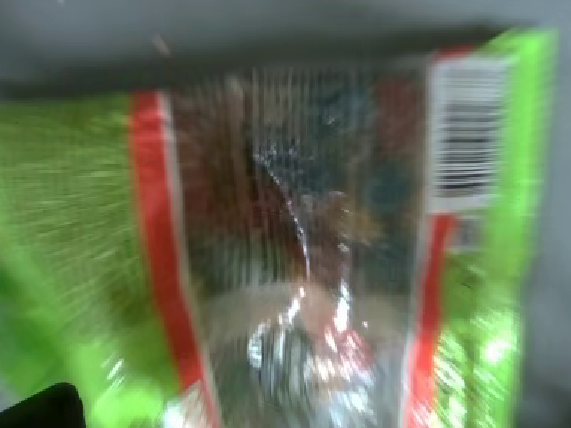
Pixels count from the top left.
To bring the packet at (251, 230) into the middle of the view after focusing on the barcode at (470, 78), should I tell the operator to pan right or left?
Left
In this photo, which edge of the barcode faces toward the packet at (251, 230): left or right?
Left
Cropping in from just one edge, from which edge, top or bottom, would the packet at (251, 230) survive longer than the barcode?
Top
